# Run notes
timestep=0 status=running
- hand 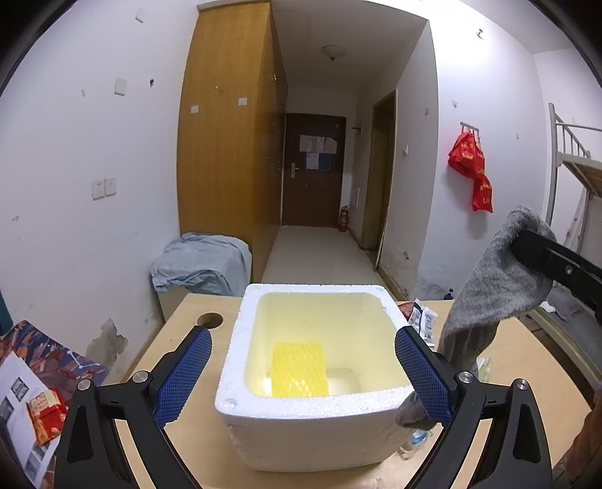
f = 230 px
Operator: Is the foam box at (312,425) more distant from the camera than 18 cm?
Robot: no
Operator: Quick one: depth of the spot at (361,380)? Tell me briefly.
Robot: Depth: 29 cm.
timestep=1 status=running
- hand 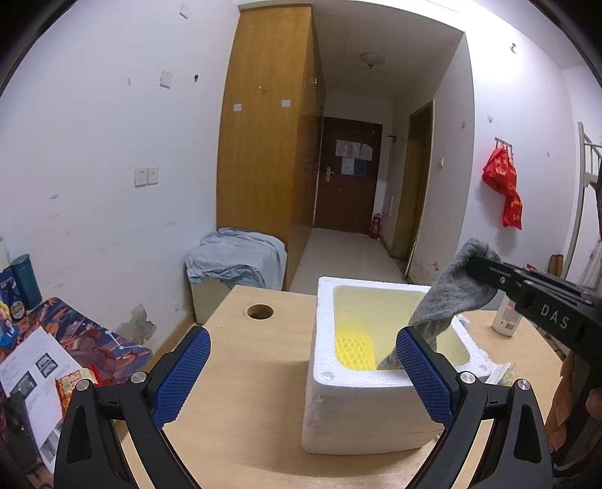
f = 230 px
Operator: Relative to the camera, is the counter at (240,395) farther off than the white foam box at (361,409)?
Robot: yes
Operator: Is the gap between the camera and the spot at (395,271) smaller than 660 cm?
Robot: yes
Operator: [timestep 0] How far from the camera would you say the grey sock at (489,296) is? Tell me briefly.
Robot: Estimated at 8 cm.
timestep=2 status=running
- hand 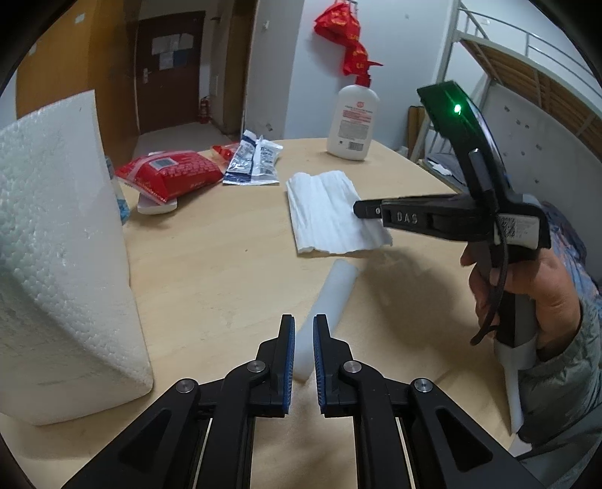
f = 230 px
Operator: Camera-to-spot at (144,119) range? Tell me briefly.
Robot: Roughly 247 cm.
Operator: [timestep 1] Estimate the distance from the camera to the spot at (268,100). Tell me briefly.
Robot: The camera is 135 cm from the spot at (268,100).
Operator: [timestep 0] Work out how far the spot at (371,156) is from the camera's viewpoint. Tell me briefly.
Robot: About 272 cm.
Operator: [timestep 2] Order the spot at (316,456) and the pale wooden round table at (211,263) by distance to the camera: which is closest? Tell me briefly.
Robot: The spot at (316,456), by the look of it.
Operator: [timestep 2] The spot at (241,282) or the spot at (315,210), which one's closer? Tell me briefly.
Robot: The spot at (241,282) is closest.
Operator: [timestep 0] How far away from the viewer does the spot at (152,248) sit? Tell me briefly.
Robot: That's 125 cm.
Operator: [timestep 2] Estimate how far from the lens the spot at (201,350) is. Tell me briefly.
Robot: Roughly 14 cm.
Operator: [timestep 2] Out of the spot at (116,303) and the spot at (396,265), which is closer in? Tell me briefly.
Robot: The closer one is the spot at (116,303).
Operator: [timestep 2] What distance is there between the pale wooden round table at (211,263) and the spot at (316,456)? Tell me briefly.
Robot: They're about 17 cm apart.
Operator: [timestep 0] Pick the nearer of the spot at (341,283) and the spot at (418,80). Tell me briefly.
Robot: Closer: the spot at (418,80)
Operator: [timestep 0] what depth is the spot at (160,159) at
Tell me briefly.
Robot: Its depth is about 119 cm.
